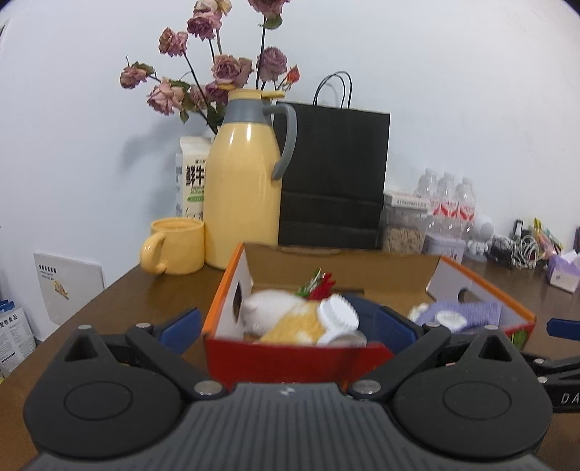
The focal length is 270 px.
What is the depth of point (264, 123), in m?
0.425
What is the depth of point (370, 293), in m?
0.410
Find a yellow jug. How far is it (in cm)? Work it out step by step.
Location: (243, 196)
Edge pixels: (205, 172), (281, 185)
Span in pixels = sqrt((281 - 205)**2 + (185 - 172)**2) = 77 px
Real span ~ 13.1 cm
Distance = focal length * real span / span in pixels = 270 * 13.1 / 77 = 45.9 cm
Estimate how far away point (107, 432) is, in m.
0.036
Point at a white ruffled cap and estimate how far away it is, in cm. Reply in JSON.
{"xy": [339, 317], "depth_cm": 22.1}
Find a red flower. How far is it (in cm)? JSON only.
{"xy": [321, 286], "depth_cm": 32.7}
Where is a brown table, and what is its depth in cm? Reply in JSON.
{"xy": [152, 290], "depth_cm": 35.8}
